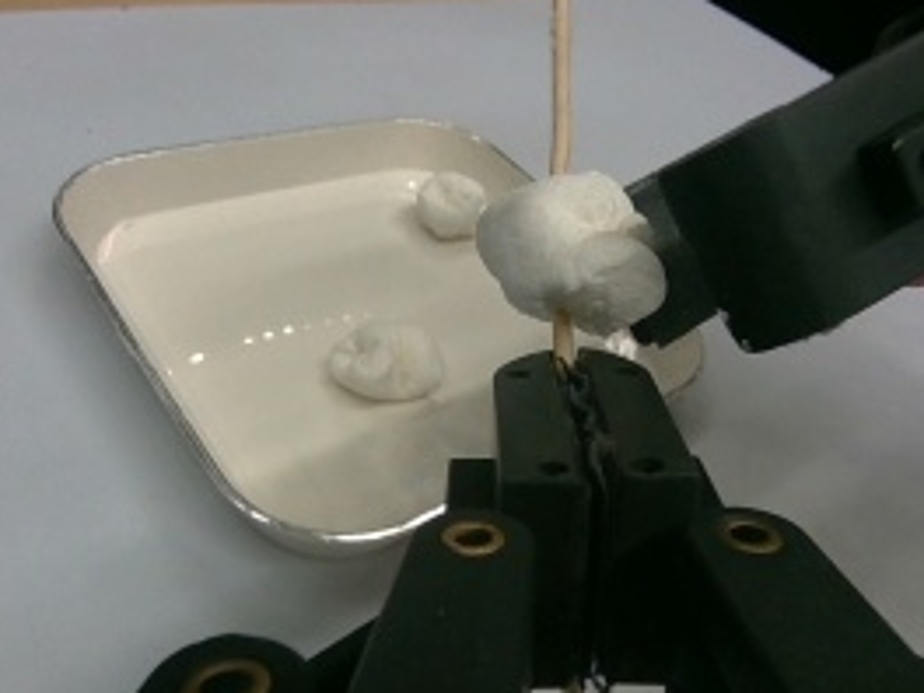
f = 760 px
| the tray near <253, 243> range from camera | 239 mm. |
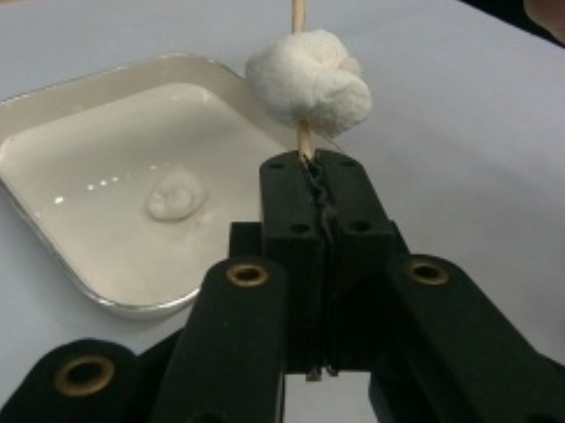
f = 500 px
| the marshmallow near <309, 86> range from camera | 116 mm. |
